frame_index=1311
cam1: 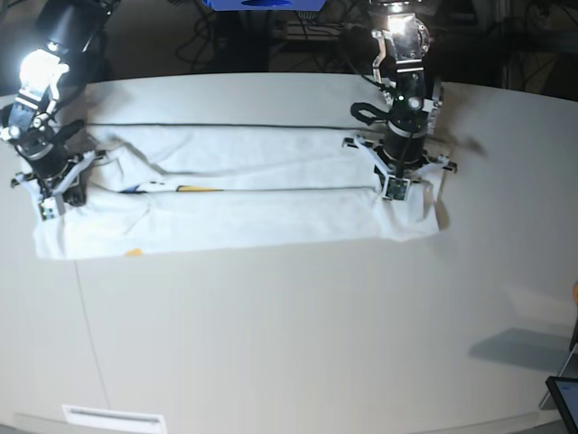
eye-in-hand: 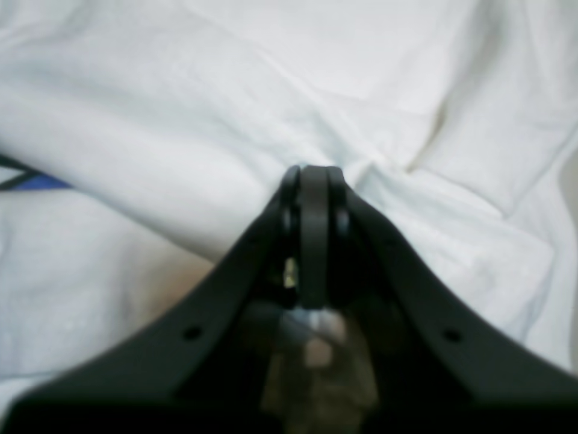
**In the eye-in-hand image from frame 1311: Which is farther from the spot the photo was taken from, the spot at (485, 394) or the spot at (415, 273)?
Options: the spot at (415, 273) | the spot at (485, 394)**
the spot at (415, 273)

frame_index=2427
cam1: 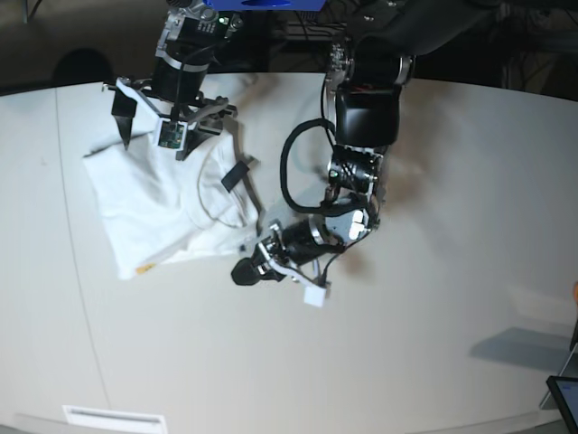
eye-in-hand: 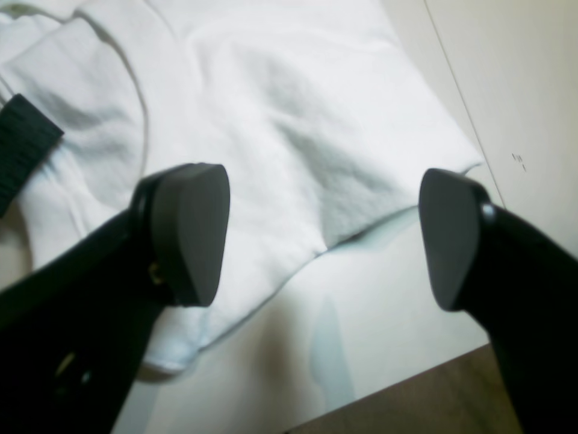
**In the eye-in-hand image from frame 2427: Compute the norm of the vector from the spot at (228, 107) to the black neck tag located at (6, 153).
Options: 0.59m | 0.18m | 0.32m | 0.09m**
0.09m

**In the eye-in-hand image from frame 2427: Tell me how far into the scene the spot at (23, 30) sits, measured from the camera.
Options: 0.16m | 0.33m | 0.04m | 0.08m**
0.16m

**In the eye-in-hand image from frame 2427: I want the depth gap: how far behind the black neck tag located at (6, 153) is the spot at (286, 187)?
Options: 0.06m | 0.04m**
0.04m

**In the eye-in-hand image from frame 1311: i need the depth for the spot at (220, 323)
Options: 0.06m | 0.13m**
0.06m

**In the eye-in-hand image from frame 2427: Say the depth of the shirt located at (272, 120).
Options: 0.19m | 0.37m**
0.19m

